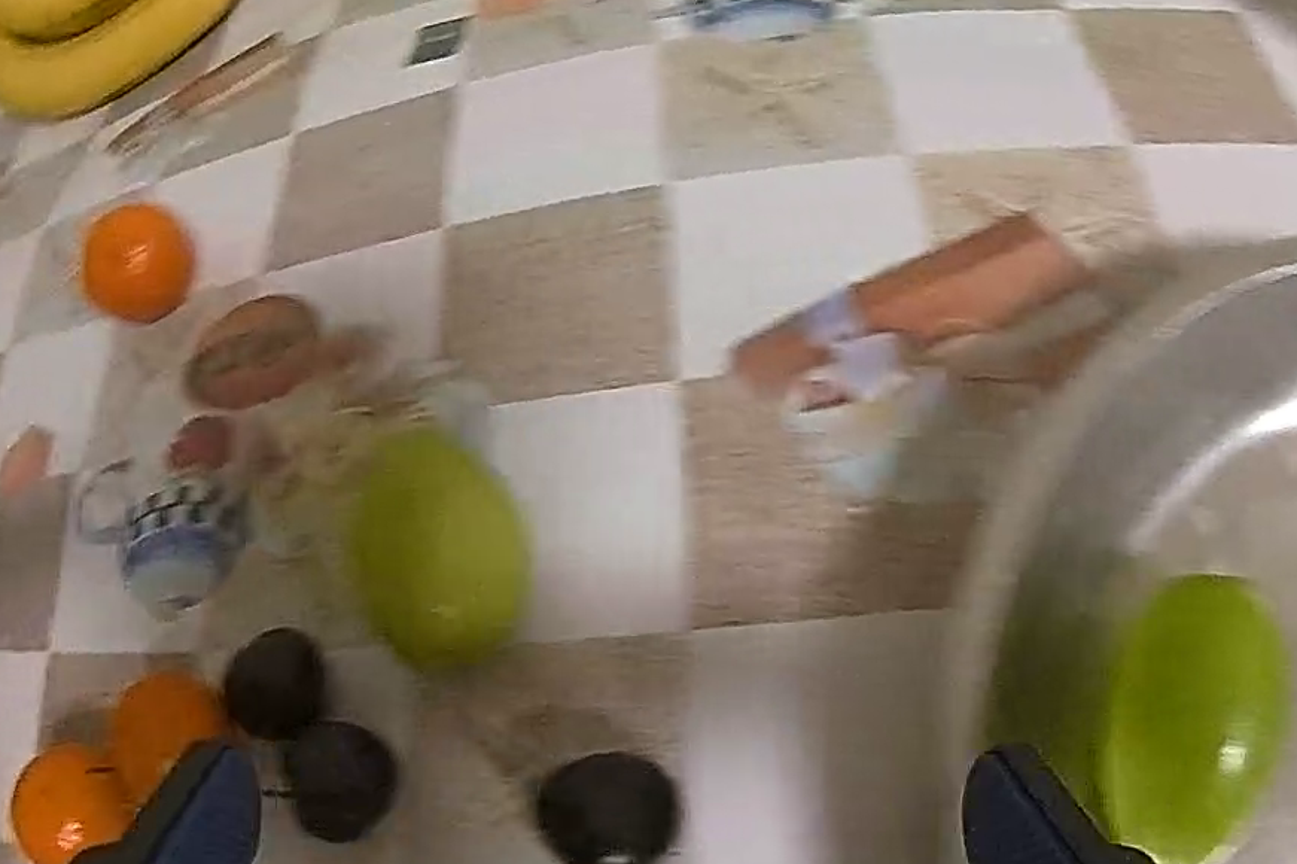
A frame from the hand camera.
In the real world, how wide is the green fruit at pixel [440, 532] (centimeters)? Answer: 3.8 centimeters
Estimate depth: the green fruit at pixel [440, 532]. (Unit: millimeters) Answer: 183 millimeters
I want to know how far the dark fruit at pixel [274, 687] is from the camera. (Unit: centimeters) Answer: 19.6 centimeters
